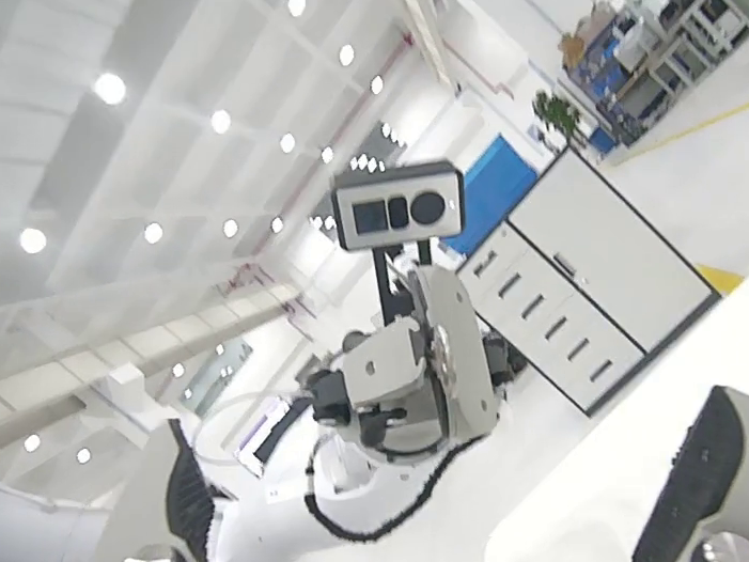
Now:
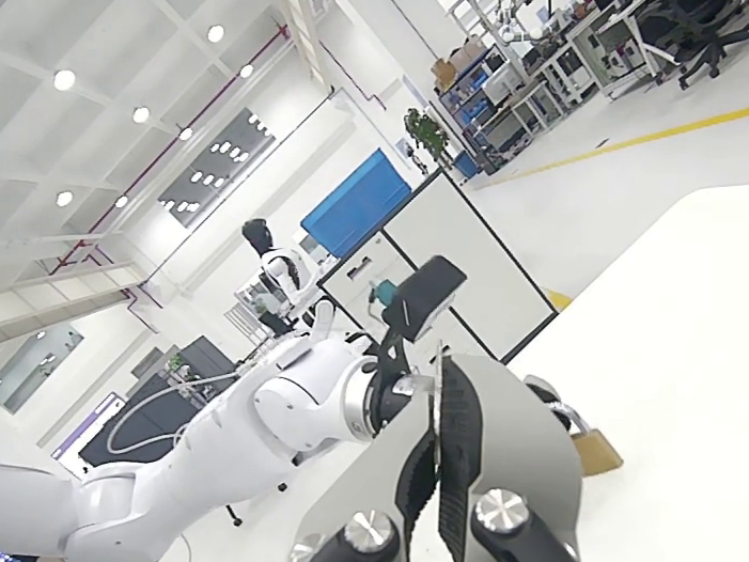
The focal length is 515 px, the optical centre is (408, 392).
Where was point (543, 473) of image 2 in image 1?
moved
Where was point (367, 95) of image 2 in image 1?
[493, 87]
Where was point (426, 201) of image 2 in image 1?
[556, 185]
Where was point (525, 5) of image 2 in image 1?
out of view
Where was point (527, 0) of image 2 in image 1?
out of view
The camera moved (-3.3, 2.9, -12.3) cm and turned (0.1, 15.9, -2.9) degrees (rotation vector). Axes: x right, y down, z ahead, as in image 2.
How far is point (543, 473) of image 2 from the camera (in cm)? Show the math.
In image 1: it moved, so can't triangulate
Estimated depth ≈ 10.5 cm
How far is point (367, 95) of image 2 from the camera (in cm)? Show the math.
In image 1: (493, 87)
Lens distortion: small
Corrected for the turn = (493, 87) rotated by (-0.1, -15.9, 2.9) degrees = (364, 93)
Parallax in x = 364 − 367 = -3 px, too small to triangulate
Estimated depth ≈ 648.1 cm
